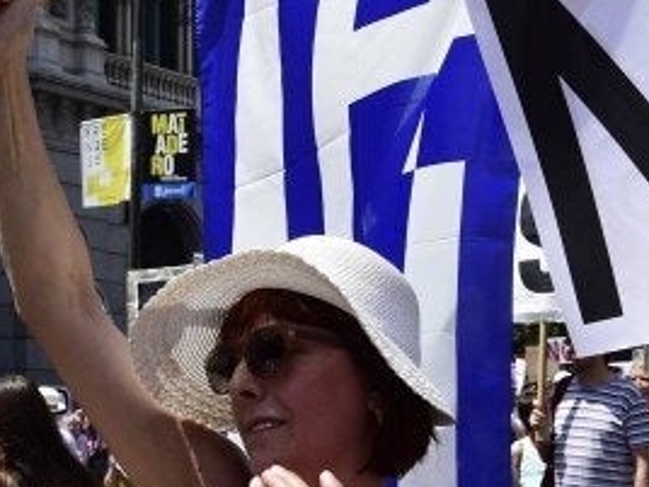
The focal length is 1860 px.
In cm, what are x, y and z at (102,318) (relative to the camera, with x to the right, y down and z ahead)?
(-33, 11, 283)

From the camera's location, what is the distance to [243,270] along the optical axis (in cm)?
268

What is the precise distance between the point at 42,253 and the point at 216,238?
1403mm

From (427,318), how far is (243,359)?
3.76 feet

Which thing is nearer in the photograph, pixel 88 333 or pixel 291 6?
pixel 88 333

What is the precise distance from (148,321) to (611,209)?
0.72 metres

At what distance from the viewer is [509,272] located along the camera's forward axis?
12.2ft

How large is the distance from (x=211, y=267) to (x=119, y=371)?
22 centimetres

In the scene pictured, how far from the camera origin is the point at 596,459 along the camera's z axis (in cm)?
887

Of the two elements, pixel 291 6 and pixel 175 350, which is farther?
pixel 291 6

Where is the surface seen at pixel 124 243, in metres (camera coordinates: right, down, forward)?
(-3.41, 0.00, 32.12)

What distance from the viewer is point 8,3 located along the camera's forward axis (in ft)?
9.39

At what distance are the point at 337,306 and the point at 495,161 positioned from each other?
1228mm

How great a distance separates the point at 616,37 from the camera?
2.86 metres

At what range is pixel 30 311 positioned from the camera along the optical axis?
2811 millimetres

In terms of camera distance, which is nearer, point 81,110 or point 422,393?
point 422,393

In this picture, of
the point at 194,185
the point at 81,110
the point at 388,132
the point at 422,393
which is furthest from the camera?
the point at 81,110

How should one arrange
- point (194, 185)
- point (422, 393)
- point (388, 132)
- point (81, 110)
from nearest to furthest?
point (422, 393), point (388, 132), point (194, 185), point (81, 110)

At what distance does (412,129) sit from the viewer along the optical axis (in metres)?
3.81

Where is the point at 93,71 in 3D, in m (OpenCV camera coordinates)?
(-3.76, -2.81, 30.67)

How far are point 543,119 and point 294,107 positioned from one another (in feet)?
4.12

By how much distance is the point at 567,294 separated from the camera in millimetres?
2806

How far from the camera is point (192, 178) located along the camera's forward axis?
885 inches
